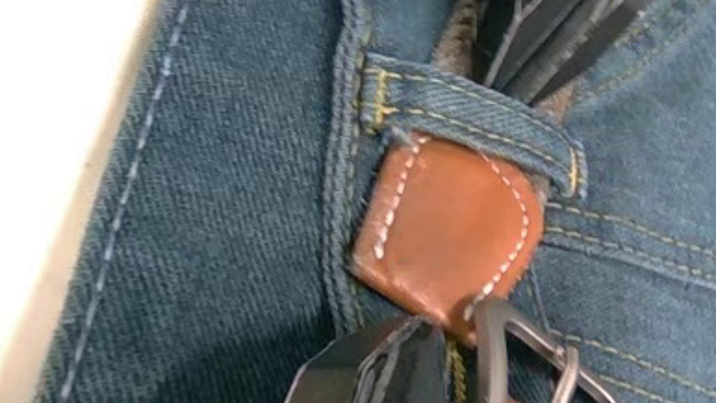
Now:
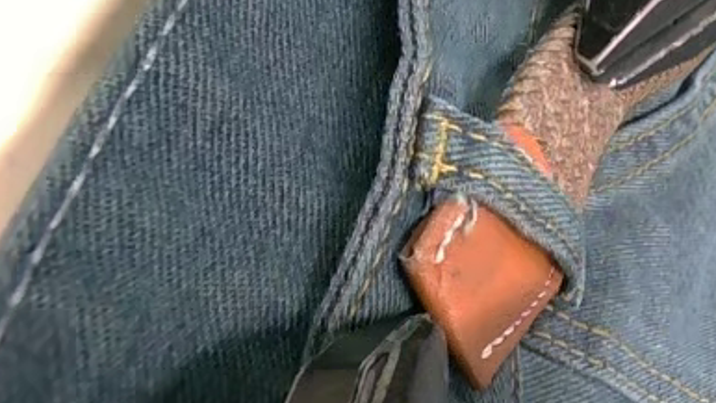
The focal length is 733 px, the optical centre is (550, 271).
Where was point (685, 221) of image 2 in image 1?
[691, 102]
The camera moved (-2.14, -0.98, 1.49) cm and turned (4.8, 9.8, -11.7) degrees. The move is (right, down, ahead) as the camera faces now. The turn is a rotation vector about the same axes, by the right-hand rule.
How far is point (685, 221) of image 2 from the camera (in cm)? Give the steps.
In image 1: (691, 102)
Lens distortion: small
Corrected for the turn = (691, 102) rotated by (-4.8, -9.8, 11.7) degrees = (588, 186)
Parallax in x = 588 - 685 = -97 px
Pixels from centre = 588 - 550 = 38 px
Depth = (focal length * move right - pixels from centre * move ahead) / parallax = (733 * (-2.14) - 38 * 1.49) / (-97) = (-1568.62 - 56.62) / (-97) = -1625.24 / (-97) = 16.8 cm
